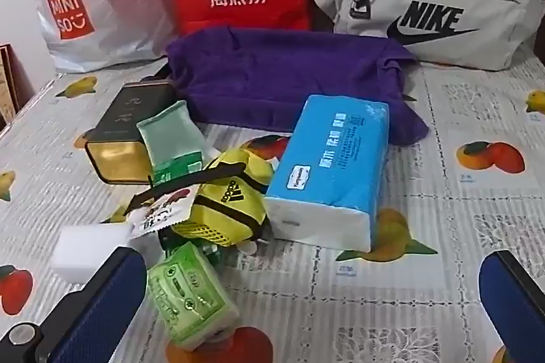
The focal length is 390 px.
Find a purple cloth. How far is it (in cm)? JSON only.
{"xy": [249, 77], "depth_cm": 56.7}
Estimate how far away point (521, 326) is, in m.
0.08
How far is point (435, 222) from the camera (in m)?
0.35
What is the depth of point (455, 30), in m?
0.55
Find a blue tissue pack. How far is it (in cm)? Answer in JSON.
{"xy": [324, 189], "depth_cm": 31.5}
